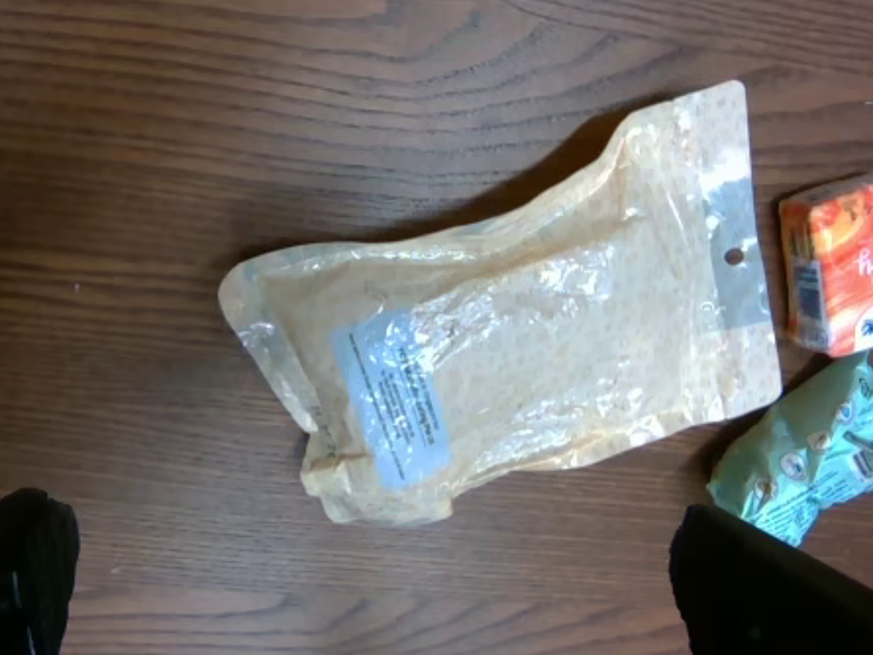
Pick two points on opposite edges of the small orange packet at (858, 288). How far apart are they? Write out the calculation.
Actual size ≈ 7.8 cm
Opposite edges: (851, 180), (862, 350)
Apparent size = √((862 − 851)² + (350 − 180)²) = 170 px
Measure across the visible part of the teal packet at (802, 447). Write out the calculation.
Actual size ≈ 5.9 cm
Opposite edges: (777, 405), (835, 502)
Apparent size = √((835 − 777)² + (502 − 405)²) = 113 px
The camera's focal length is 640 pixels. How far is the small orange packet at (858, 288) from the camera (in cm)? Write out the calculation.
Distance = focal length × actual size / apparent size = 640 × 7.8 / 170 = 29.4 cm
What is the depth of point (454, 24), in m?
0.264
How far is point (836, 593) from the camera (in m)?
0.066
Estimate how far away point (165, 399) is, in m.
0.289
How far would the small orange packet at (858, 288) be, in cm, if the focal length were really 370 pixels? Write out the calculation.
Distance = focal length × actual size / apparent size = 370 × 7.8 / 170 = 17.0 cm
